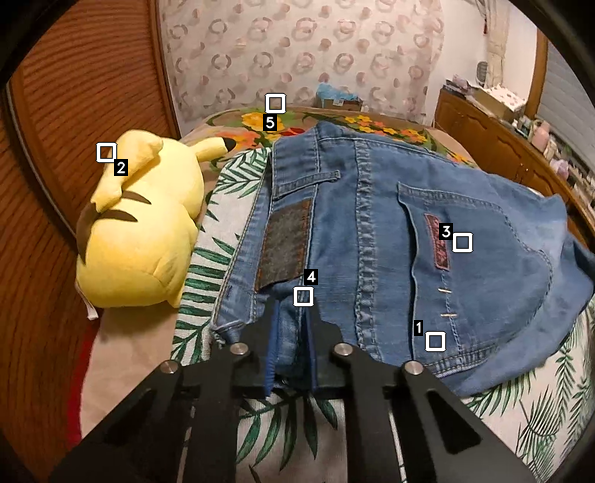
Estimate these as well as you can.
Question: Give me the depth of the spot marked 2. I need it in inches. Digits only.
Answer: 16.4

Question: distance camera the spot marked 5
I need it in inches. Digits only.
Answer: 59.6

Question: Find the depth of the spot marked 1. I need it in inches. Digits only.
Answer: 4.1

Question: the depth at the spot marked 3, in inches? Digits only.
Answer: 5.6

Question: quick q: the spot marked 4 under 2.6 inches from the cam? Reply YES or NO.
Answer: NO

